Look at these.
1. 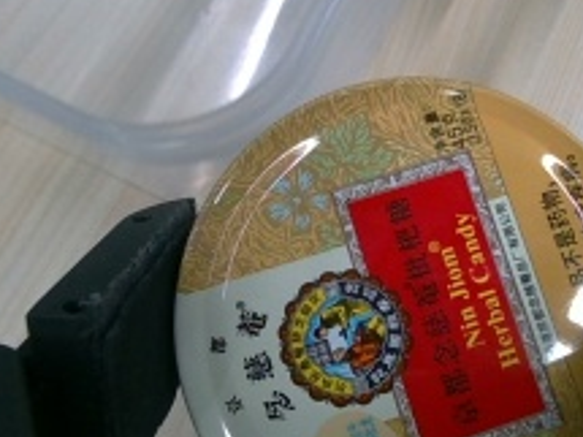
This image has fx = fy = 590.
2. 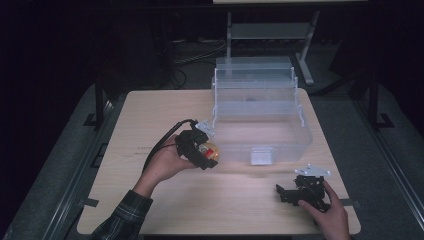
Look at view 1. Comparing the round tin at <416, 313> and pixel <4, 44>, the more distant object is pixel <4, 44>.
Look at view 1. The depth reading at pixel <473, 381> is 77 mm.
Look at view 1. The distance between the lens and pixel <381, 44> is 237 mm.
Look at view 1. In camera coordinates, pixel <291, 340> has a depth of 79 mm.
